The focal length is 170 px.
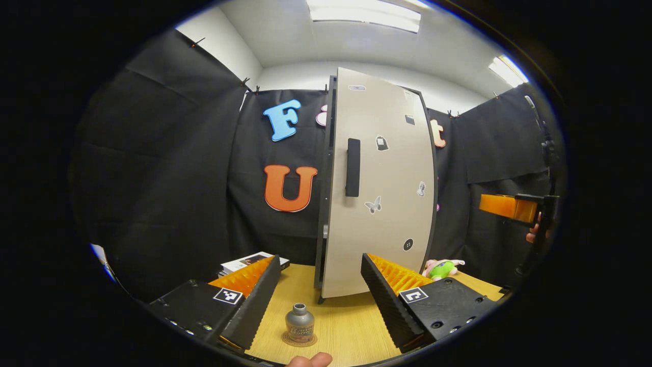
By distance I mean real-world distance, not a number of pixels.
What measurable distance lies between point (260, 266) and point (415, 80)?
2.232 metres

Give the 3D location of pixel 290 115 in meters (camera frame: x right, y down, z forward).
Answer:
(-0.233, -0.539, 1.009)

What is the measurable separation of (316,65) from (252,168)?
5.764 feet

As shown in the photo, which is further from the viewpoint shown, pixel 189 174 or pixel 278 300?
pixel 189 174

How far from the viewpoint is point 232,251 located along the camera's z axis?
860mm

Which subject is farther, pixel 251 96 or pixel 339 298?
pixel 251 96

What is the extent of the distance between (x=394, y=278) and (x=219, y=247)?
3.324 feet

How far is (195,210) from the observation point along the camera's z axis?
657 millimetres

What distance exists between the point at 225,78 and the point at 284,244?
131.7cm

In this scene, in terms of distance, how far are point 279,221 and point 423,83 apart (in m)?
2.183

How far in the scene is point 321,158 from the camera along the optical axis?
93.7 centimetres

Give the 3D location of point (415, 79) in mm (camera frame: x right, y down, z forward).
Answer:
(1088, -1429, 1330)

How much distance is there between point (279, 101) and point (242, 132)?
0.384m

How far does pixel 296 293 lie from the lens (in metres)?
0.520

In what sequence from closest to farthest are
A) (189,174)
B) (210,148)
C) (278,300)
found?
(278,300), (189,174), (210,148)

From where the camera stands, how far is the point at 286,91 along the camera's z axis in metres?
1.069

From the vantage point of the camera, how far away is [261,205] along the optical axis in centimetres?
87.6

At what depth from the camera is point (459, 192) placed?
0.912 m

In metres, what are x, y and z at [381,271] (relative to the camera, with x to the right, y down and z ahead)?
(0.046, 0.080, 0.109)

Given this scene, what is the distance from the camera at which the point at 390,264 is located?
0.119 m

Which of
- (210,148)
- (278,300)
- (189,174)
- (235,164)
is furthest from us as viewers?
(235,164)

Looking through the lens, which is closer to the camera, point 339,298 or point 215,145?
point 339,298

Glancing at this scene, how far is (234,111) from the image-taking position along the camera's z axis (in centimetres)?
88.9
